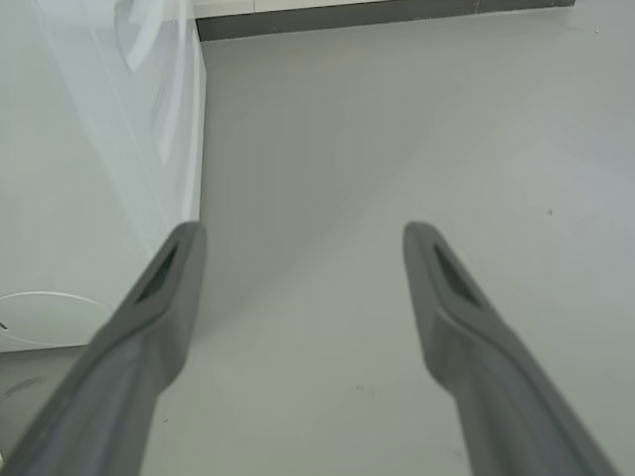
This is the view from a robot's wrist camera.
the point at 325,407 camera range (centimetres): 51
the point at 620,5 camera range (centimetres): 92
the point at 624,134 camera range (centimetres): 73
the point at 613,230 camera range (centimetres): 63
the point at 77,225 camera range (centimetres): 36
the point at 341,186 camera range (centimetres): 68
